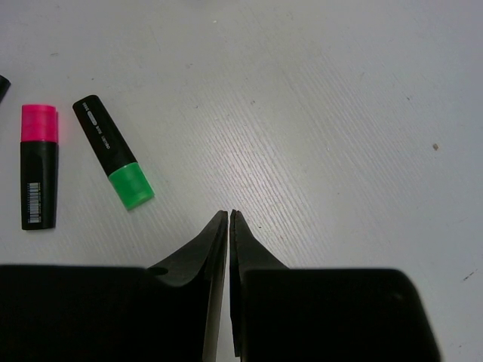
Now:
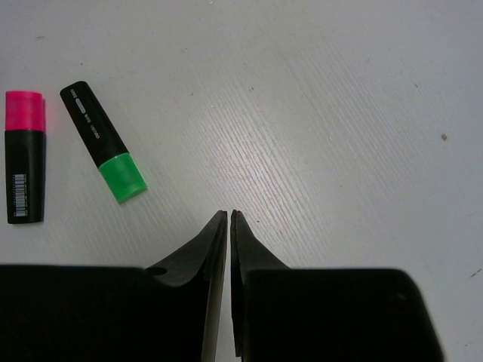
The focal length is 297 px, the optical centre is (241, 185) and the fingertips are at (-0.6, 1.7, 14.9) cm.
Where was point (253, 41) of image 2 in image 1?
[254, 56]
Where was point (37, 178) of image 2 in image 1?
[50, 186]
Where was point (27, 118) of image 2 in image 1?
[41, 129]
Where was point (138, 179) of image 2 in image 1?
[146, 187]
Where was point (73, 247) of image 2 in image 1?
[83, 252]
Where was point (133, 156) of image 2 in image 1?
[141, 165]
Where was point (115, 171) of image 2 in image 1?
[124, 180]
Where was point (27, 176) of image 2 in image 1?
[41, 185]
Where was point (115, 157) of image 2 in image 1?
[124, 166]
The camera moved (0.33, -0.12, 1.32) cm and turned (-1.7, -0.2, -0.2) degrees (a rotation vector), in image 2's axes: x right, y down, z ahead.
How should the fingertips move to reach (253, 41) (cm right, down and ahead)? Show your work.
Same point in image 1: (254, 56)
Lens distortion: small
Without the rotation = (254, 56) rotated by (1.7, 0.2, 0.2) degrees = (256, 45)
Parallax in y = 45 − 41 = 4 px, too small to triangulate
Depth by eye ≈ 26.9 cm
Right of the camera ≈ 1.0 cm
Down from the camera ≈ -13.2 cm
Offset = (right, down, depth) − fingertips = (1.0, -13.2, 26.9) − (-0.6, 1.7, 14.9) = (1.6, -14.9, 12.0) cm
If I closed now, would that point be between the fingertips? no
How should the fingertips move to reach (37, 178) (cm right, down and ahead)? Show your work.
Same point in image 1: (50, 186)
Lens distortion: small, but the parallax is too slight for a reliable depth
Depth by eye ≈ 23.0 cm
Right of the camera ≈ -16.1 cm
Down from the camera ≈ -0.6 cm
Offset = (right, down, depth) − fingertips = (-16.1, -0.6, 23.0) − (-0.6, 1.7, 14.9) = (-15.5, -2.3, 8.1) cm
If I closed now, would that point be between the fingertips? no
